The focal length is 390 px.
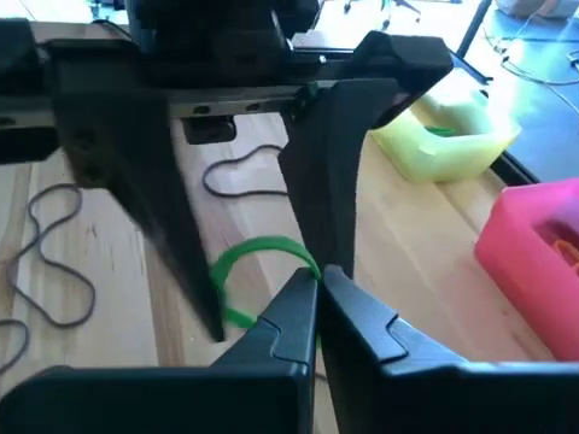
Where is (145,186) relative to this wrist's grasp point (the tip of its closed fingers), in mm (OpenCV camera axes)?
(-50, -27, 2)

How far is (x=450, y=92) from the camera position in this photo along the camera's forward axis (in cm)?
51.9

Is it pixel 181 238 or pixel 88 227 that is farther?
pixel 88 227

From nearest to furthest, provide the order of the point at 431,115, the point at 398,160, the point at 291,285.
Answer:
the point at 291,285, the point at 398,160, the point at 431,115

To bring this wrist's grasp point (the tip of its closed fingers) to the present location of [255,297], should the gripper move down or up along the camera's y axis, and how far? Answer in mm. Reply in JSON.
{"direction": "down", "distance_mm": 43}

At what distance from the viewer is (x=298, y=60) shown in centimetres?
14.4

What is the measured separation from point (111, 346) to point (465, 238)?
12.72 inches

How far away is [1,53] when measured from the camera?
0.092m

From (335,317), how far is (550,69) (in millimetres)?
3918

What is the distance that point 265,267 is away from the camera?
0.319 meters

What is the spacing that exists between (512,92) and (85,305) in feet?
10.503

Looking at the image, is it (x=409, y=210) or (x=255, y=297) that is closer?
(x=255, y=297)

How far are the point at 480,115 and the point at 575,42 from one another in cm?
425.9

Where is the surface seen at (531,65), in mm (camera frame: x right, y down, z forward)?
(1954, -1225, 3168)

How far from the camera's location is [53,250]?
0.295 m

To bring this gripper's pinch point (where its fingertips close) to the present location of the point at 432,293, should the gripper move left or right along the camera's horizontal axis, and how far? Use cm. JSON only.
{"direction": "right", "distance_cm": 11.1}

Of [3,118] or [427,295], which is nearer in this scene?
[3,118]

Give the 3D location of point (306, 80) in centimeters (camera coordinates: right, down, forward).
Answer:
(0.7, -5.3, 15.2)

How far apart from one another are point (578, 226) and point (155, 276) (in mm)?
399

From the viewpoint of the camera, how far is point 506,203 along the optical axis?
32.9 cm

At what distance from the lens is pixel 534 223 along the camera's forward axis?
1.284 feet

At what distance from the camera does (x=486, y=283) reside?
1.143 ft

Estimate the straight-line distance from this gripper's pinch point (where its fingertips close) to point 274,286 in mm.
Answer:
202

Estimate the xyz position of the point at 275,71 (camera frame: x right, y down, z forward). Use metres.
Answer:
(-0.005, -0.053, 0.142)

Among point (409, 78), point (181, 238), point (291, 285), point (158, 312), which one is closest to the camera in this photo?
point (291, 285)

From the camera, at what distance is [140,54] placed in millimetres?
120

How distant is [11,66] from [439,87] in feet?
1.764
